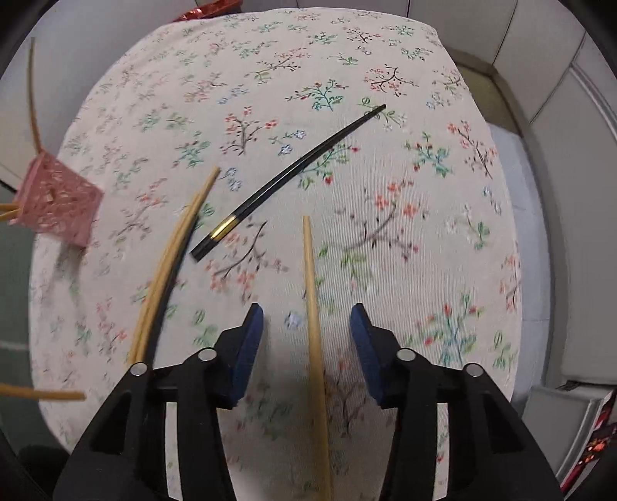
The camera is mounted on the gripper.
### Order the point at [263, 92] and the bamboo chopstick seen at [310, 285] by distance to the camera: which is closest?
bamboo chopstick seen at [310, 285]

### I'd like to know which is nearer the camera: the point at [500, 287] or the point at [453, 198].
point at [500, 287]

### depth check: the point at [201, 61] beyond the point at [351, 279]?
yes

### Depth to the point at [134, 278], please. (in inches) Number only.
7.2

### I need to know: is the point at [232, 282] over 9.6 in from the camera?
no

### Distance, the bamboo chopstick seen at [310, 285] to the point at [134, 278]? (in inches) Number only.
6.7

